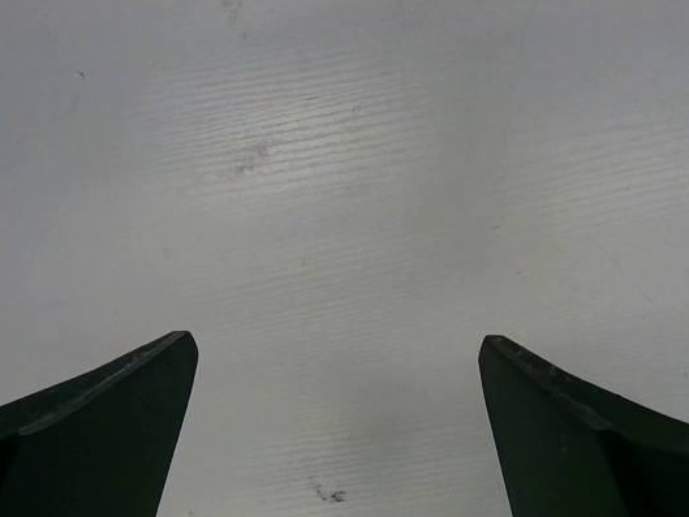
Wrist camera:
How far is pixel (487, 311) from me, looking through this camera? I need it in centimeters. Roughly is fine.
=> About 27 cm.
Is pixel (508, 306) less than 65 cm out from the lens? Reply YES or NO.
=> YES.
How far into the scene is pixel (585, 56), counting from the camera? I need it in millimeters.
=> About 258 mm.
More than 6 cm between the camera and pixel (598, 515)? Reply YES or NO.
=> YES.
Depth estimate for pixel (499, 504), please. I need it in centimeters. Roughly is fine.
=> About 27 cm.
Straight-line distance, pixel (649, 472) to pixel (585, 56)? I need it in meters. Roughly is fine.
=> About 0.25 m.
